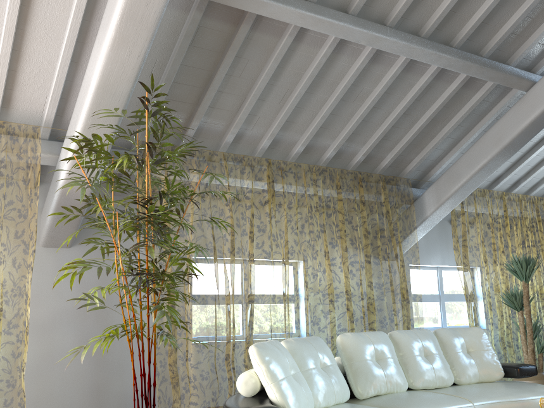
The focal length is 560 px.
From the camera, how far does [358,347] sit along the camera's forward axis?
148 inches

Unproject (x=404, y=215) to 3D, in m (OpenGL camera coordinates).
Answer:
(2.82, -0.25, -12.01)

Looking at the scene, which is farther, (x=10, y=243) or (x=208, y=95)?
(x=10, y=243)

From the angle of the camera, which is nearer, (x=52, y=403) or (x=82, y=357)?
(x=82, y=357)

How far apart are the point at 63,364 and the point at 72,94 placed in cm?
255

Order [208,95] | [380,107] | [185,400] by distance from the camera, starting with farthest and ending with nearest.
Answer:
[185,400] > [380,107] > [208,95]

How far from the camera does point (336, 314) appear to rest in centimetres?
1089

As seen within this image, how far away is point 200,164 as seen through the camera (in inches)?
427

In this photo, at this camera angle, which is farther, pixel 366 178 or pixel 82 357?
pixel 366 178

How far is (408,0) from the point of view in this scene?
15.8 feet

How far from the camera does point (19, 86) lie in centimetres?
456

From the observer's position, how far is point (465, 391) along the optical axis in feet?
12.5

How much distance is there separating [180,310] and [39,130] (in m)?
4.50

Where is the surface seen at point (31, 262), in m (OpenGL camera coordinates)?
(-4.28, -1.05, -9.99)

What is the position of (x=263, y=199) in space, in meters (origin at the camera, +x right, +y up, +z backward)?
(-0.16, 0.08, -11.01)

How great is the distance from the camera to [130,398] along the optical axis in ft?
18.4

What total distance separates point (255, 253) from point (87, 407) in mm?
5798

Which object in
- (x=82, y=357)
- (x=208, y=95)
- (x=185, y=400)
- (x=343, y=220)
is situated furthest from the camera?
(x=343, y=220)

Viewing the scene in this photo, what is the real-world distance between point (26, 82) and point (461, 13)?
3880mm

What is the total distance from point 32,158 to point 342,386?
30.0 ft

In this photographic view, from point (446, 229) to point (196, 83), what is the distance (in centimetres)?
500

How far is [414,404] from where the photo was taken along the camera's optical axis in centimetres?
337

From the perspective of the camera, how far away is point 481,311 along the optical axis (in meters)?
12.8
